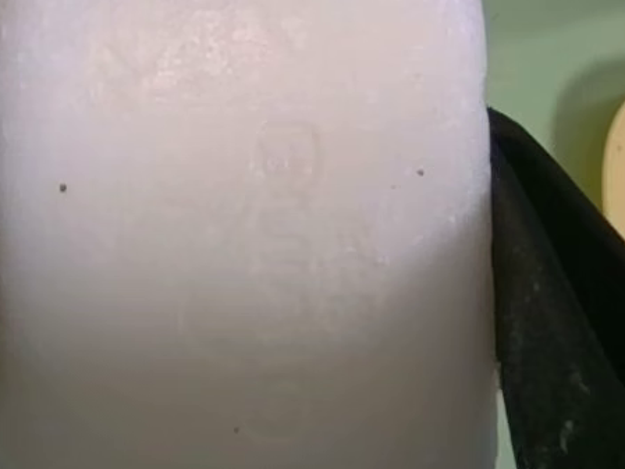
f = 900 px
[request] I'm trying to figure out if point (551, 117) or point (260, 448) is closer to the camera. Which?
a: point (260, 448) b: point (551, 117)
[reply] a: point (260, 448)
[request] Point (258, 234) and point (600, 153): which is further from the camera?
a: point (258, 234) b: point (600, 153)
[reply] b: point (600, 153)
[request] How far back from the lens is point (330, 452)?
a: 11.3 cm b: 4.2 cm c: 2.6 cm d: 6.9 cm
[reply] a: 11.3 cm
[request] Depth reading at point (237, 162)?
a: 17.6 cm b: 10.9 cm
[reply] b: 10.9 cm
[request] Depth estimate for point (411, 260), please.
a: 11.4 cm b: 21.3 cm
[reply] a: 11.4 cm
[request] Let me check the distance from point (330, 452) to point (258, 234).
a: 5.1 cm b: 9.5 cm c: 2.8 cm
[reply] c: 2.8 cm
[request] Work out how far point (237, 162) is from point (600, 153).
a: 14.1 cm b: 9.6 cm
[reply] b: 9.6 cm
